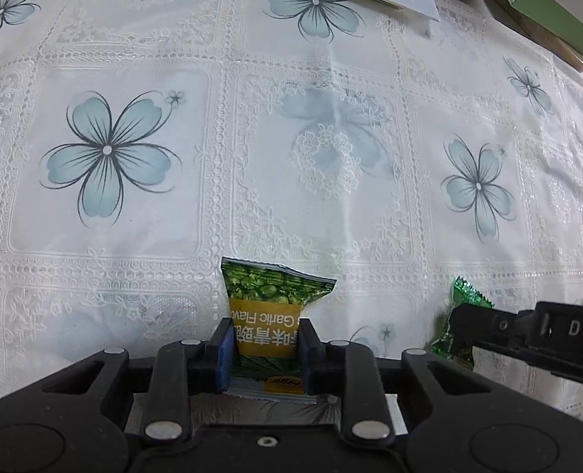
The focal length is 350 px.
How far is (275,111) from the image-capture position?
0.20 meters

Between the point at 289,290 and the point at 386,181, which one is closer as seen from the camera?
the point at 289,290

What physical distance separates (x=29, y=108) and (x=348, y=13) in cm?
23.9

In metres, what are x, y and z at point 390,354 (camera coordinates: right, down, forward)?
(0.059, 0.069, 0.193)

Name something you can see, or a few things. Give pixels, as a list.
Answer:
- green calendar box (576, 9)

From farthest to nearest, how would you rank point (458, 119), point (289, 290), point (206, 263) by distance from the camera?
point (458, 119) > point (206, 263) > point (289, 290)

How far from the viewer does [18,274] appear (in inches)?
5.67

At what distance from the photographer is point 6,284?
141 mm

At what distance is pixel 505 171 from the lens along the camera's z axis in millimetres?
253

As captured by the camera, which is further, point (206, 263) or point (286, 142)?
point (286, 142)

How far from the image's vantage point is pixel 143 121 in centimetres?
17.9

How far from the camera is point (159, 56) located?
0.618 ft

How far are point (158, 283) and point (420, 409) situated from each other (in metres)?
0.14

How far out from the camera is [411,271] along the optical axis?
0.679 feet

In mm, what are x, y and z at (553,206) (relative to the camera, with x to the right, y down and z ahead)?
(251, -30, 267)

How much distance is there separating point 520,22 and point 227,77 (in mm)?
415

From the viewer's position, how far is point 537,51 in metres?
0.32

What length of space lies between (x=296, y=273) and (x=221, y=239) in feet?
0.16
